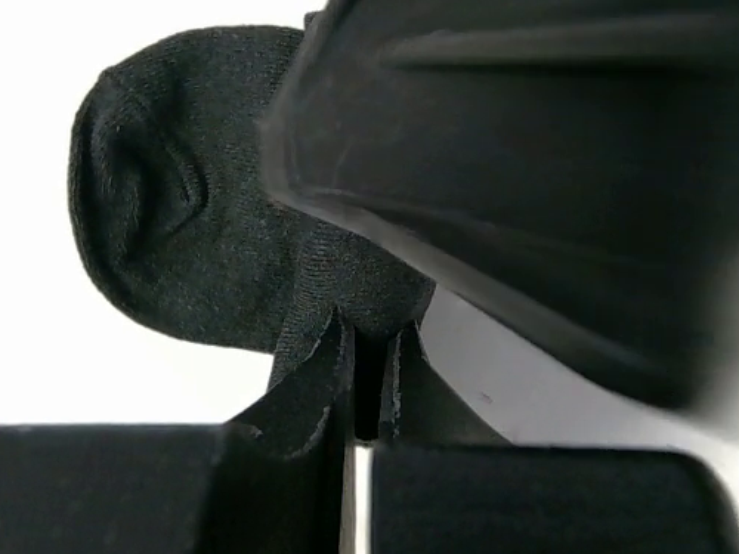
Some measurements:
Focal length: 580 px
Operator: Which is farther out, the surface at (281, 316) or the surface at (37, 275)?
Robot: surface at (37, 275)
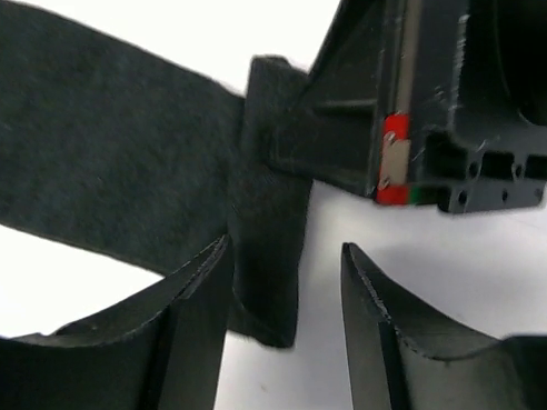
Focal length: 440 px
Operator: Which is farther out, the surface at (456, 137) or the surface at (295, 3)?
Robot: surface at (295, 3)
